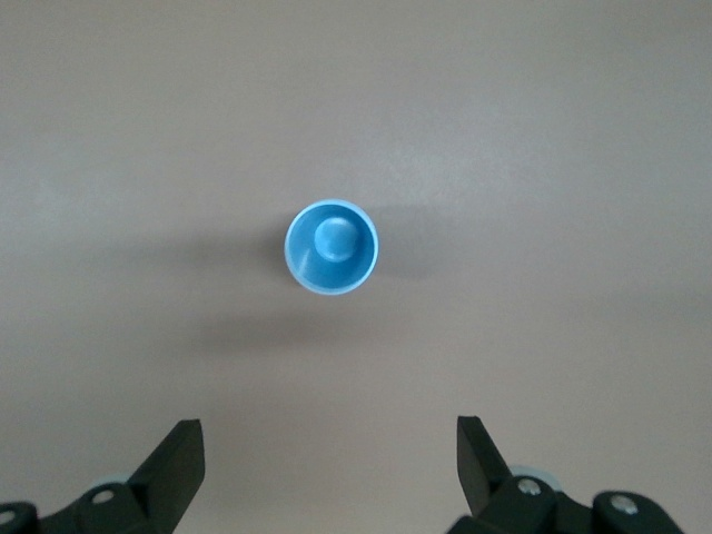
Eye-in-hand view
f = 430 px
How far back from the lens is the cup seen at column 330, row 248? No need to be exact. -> Approximately 46 cm.
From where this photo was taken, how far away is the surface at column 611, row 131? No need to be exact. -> Approximately 45 cm.
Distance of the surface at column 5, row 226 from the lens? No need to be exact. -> The surface at column 5, row 226 sits about 46 cm away.
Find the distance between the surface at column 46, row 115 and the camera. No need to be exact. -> Somewhere near 45 cm.
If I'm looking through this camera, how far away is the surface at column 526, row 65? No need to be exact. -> Maybe 44 cm.
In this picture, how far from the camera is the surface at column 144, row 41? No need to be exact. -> I'd say 44 cm.
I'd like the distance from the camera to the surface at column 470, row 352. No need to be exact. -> Roughly 48 cm from the viewpoint.
